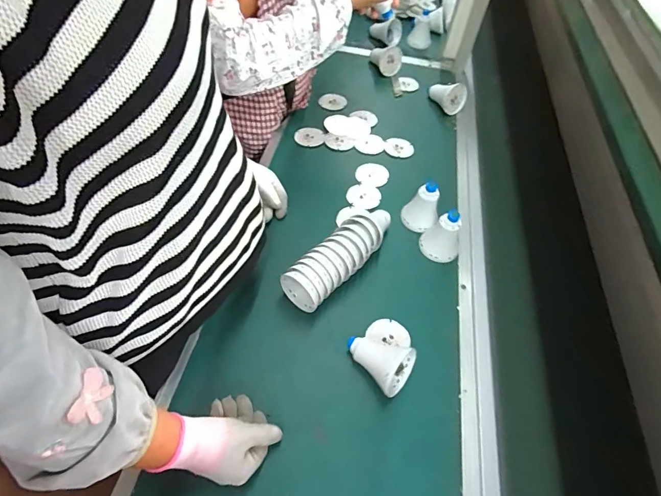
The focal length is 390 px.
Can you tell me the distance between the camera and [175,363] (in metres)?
0.490

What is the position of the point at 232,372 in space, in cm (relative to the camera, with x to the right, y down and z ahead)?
(-13.2, 16.6, 52.2)

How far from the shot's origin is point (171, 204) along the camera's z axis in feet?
1.081

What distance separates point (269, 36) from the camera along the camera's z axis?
560 millimetres

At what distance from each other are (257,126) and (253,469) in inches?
23.31

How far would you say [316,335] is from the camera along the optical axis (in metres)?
0.558

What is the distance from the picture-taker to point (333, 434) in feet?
1.564

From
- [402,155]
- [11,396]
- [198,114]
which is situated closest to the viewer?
[11,396]

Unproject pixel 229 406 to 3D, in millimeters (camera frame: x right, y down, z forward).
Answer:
(-118, 184, 454)

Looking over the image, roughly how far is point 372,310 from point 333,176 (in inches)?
11.27

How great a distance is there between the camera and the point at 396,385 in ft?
1.689

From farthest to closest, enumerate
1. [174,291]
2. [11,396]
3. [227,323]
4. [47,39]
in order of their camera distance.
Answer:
[227,323]
[174,291]
[11,396]
[47,39]

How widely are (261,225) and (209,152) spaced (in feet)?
0.509

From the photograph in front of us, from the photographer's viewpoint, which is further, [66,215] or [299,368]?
[299,368]

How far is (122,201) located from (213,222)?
0.104 m

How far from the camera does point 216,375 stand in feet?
1.694

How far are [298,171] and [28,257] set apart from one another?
0.501 m

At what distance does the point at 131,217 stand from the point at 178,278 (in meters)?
0.093

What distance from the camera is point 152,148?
0.929 ft

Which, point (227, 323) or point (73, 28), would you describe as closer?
point (73, 28)

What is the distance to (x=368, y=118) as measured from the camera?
2.811ft

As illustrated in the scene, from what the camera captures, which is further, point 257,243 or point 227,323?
point 227,323

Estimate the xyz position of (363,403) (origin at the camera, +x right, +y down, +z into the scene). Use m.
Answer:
(0.043, 0.200, 0.504)
